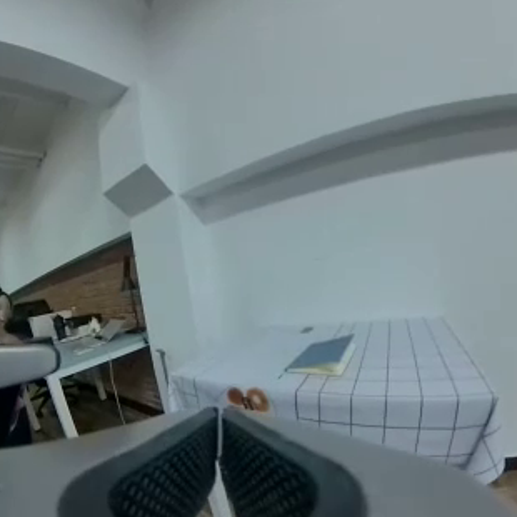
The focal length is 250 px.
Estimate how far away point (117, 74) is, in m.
1.077
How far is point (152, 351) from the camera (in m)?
1.419
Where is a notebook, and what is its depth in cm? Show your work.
Position in the image: (322, 359)
Endpoints: (287, 369), (352, 353)
Size in pixels = sqrt((352 - 287)^2 + (369 - 353)^2) = 67 px
Physical size: about 17.3 cm
Distance = focal length * physical size / size in pixels = 250 * 17.3 / 67 = 64.6 cm
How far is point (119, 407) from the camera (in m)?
2.013
